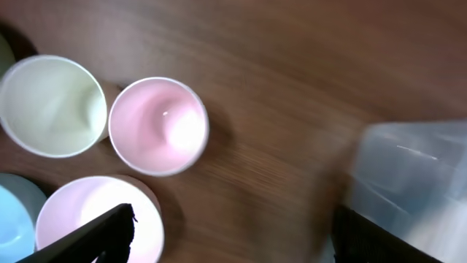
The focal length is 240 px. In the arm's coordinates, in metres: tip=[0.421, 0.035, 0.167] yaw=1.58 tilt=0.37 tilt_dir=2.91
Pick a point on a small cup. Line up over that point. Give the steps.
Small cup: at (55, 101)
Spot straight below the gripper: (219, 146)
Gap right in the picture ~ -0.155 m
Gap up in the picture ~ 0.048 m
Picture right, in the arm's axes = (cos(yaw), sin(yaw)) = (cos(1.58), sin(1.58)) = (-0.009, 1.000)
Picture up, in the arm's axes = (-sin(yaw), cos(yaw)) = (-1.000, -0.009)
Move = gap right * picture right + gap up * picture up = -0.155 * (-0.009, 1.000) + 0.048 * (-1.000, -0.009) = (-0.047, -0.155) m
New position = tip + move = (0.421, 0.035) + (-0.047, -0.155) = (0.374, -0.120) m
Distance to move = sqrt((-0.047)**2 + (-0.155)**2) = 0.162 m
Lined up before the move (within 0.02 m)? 0.162 >= 0.02, so no
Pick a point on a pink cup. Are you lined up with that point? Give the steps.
Pink cup: at (157, 119)
Spot straight below the gripper: (219, 146)
Gap right in the picture ~ -0.069 m
Gap up in the picture ~ 0.031 m
Picture right, in the arm's axes = (cos(yaw), sin(yaw)) = (cos(1.58), sin(1.58)) = (-0.009, 1.000)
Picture up, in the arm's axes = (-sin(yaw), cos(yaw)) = (-1.000, -0.009)
Move = gap right * picture right + gap up * picture up = -0.069 * (-0.009, 1.000) + 0.031 * (-1.000, -0.009) = (-0.030, -0.069) m
New position = tip + move = (0.421, 0.035) + (-0.030, -0.069) = (0.391, -0.034) m
Distance to move = sqrt((-0.030)**2 + (-0.069)**2) = 0.075 m
Lined up (within 0.02 m)? 0.075 >= 0.02, so no
